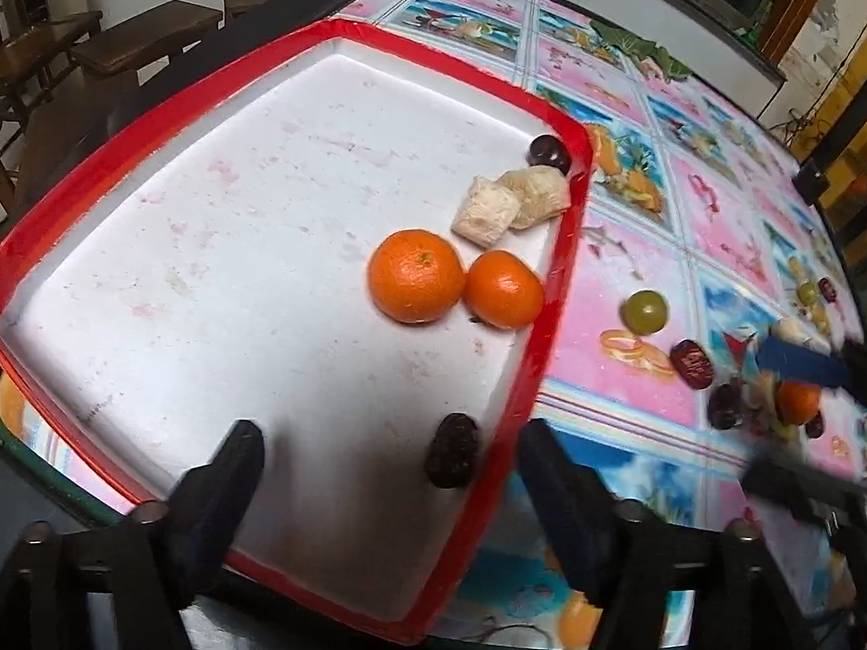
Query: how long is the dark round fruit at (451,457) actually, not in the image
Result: Approximately 2.7 centimeters
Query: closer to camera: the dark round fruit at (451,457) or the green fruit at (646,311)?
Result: The dark round fruit
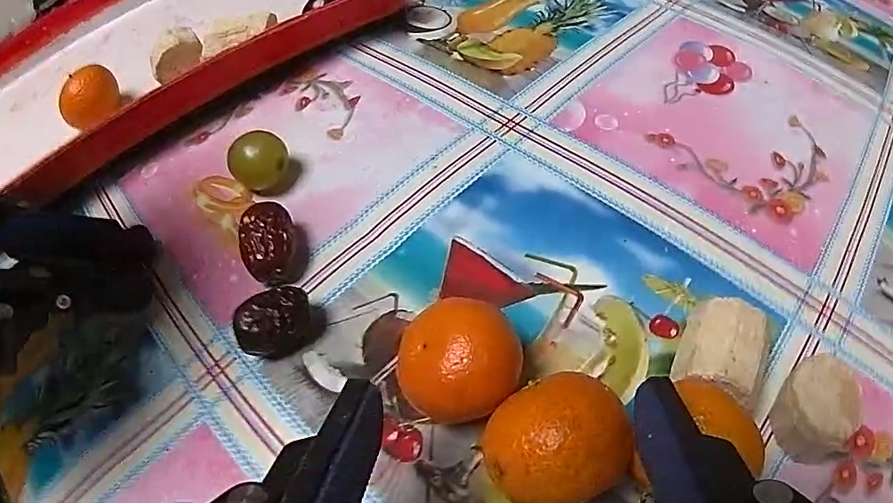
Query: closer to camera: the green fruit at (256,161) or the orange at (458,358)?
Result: The orange
